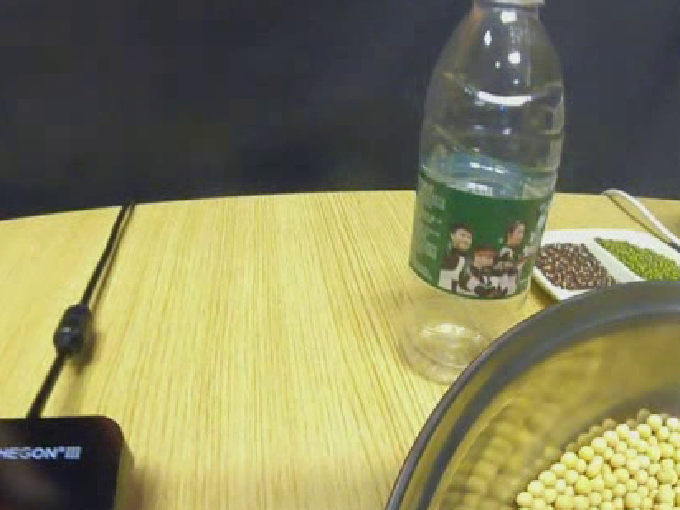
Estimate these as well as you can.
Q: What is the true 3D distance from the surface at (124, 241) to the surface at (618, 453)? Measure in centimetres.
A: Best guess: 38.4 cm.
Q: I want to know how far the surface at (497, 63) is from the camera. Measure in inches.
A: Looks like 7.7 in.
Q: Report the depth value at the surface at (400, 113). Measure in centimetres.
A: 49.4 cm.
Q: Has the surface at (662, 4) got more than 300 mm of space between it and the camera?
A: yes
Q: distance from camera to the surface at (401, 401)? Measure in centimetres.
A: It's 25.5 cm away.
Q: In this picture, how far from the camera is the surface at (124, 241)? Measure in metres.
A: I'd estimate 0.406 m.
